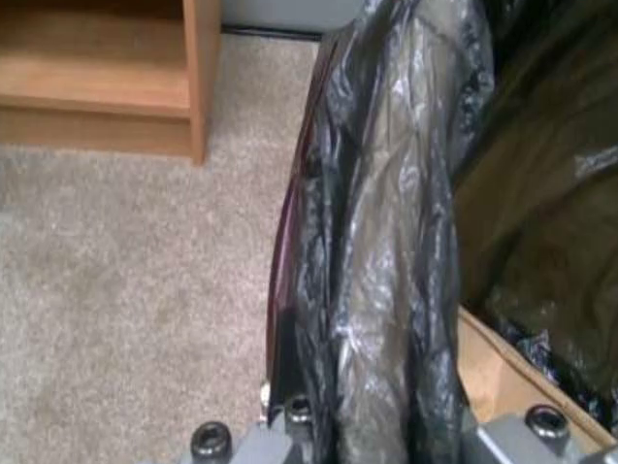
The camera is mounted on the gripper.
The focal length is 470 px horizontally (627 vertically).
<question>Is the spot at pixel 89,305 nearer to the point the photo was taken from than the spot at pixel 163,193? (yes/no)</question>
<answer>yes</answer>
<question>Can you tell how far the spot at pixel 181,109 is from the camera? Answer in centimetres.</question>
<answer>65.6</answer>
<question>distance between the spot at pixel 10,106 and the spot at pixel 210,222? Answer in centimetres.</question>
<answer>30.1</answer>
